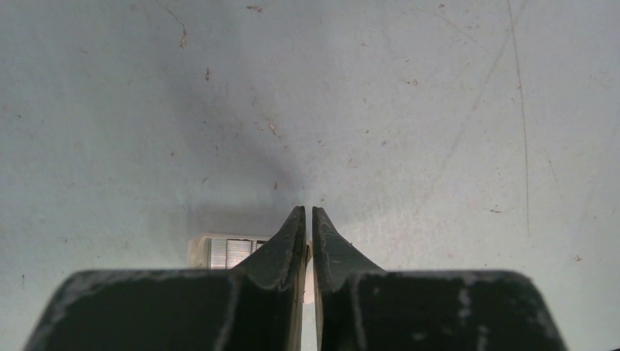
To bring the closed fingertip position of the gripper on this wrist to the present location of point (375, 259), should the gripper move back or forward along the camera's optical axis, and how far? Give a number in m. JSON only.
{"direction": "forward", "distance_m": 0.025}

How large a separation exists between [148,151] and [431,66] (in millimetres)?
146

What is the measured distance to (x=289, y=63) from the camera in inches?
5.91

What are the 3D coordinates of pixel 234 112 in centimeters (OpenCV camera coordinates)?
(-3.8, -3.1, 15.3)

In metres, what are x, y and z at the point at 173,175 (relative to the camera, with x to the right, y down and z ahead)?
(-0.069, -0.001, 0.157)

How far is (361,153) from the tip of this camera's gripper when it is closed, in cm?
4.2

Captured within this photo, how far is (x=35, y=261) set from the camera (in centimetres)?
16.0

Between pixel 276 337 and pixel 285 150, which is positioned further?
pixel 285 150

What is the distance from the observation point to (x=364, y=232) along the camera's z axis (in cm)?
17.1

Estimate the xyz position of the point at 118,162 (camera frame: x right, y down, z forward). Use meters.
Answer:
(-0.095, -0.007, 0.153)

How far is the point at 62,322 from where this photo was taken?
0.102 feet

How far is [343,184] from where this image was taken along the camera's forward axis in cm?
16.5

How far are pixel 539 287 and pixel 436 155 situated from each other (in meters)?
0.108

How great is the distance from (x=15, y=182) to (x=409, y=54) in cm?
20.2

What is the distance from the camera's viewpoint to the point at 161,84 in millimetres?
148

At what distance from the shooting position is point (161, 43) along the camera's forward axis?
0.473 feet

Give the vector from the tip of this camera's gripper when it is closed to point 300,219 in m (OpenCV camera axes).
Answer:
(-0.003, -0.001, -0.025)

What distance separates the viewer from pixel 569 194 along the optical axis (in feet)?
0.577

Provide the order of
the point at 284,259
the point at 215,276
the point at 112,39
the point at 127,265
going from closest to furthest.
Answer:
1. the point at 215,276
2. the point at 284,259
3. the point at 112,39
4. the point at 127,265

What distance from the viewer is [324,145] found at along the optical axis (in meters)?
0.160

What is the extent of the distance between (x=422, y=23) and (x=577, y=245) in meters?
0.157

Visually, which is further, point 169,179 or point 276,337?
point 169,179

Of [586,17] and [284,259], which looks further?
[586,17]

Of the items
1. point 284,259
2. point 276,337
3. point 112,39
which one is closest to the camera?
point 276,337

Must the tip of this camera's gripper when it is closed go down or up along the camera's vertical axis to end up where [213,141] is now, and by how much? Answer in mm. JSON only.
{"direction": "up", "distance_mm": 35}

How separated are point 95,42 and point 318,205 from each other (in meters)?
0.130
